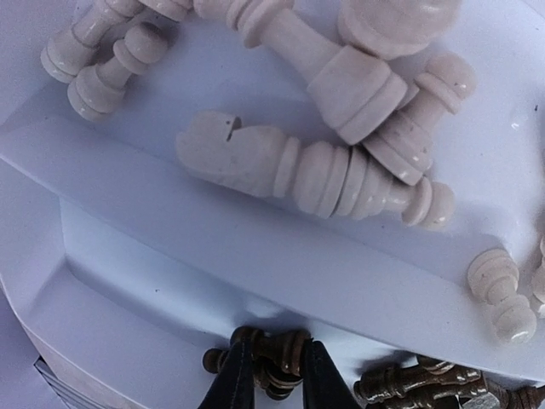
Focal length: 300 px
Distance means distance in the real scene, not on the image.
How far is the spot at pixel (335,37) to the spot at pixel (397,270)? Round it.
Roughly 6 centimetres in a straight line.
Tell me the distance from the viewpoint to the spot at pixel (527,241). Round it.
Estimated at 6 centimetres.
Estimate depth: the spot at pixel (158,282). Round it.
10 centimetres, roughly.
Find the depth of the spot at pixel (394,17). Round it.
Maybe 4 centimetres.
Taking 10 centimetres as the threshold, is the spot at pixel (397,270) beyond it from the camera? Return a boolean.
False
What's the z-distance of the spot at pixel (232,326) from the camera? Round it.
10 centimetres or so.
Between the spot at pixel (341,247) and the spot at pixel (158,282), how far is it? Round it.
It's about 7 centimetres.
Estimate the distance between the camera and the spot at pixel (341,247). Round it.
Around 7 centimetres.
